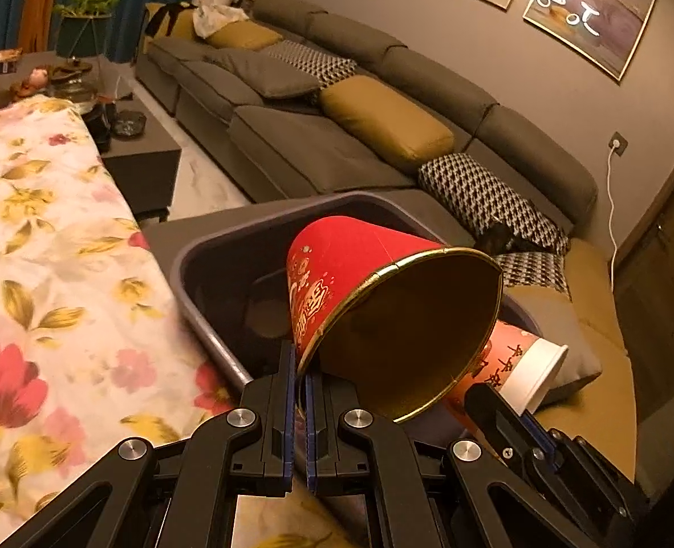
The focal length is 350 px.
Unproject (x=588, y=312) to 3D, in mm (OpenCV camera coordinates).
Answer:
(674, 105, 745)

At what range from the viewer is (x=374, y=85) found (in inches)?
60.11

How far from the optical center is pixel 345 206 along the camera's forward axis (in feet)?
1.06

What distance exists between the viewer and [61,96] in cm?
51.1

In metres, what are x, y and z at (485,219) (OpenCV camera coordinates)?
(0.545, -0.192, 1.177)

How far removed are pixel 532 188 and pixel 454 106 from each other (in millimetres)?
529

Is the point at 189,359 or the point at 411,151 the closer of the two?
the point at 189,359

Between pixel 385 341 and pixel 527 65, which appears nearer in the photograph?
pixel 385 341

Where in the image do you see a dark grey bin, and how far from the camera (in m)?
[214,256], 0.232 m

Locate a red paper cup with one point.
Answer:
[351,268]

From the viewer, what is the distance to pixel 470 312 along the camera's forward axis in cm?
12.8

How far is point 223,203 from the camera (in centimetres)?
136.6

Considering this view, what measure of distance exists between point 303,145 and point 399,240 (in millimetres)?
1198

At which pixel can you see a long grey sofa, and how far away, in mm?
(362,154), 1405 mm

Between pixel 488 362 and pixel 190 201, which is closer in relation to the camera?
pixel 488 362

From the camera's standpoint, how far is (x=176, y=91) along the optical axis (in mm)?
1589

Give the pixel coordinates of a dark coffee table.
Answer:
(140, 142)

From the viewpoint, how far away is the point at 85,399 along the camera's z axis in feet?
0.49

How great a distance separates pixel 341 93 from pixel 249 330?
151.8 cm

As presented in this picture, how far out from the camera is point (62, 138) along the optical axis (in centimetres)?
28.2

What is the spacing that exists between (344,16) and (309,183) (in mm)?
1540
